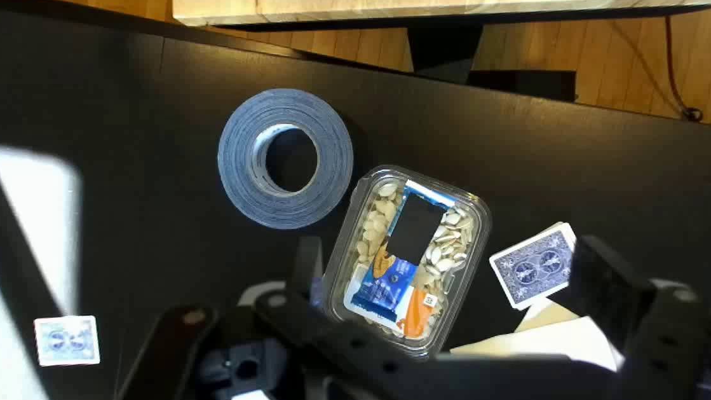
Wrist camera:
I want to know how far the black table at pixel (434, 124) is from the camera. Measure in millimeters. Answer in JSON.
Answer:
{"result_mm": 531}
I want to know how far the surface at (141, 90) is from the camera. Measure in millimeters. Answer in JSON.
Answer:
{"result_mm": 594}
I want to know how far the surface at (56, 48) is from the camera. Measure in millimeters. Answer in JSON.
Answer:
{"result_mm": 613}
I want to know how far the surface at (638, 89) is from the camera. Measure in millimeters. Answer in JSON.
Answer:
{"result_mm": 1231}
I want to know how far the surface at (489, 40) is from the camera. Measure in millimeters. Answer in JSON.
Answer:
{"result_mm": 1281}
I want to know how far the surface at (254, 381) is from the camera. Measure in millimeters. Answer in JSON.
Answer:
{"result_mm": 116}
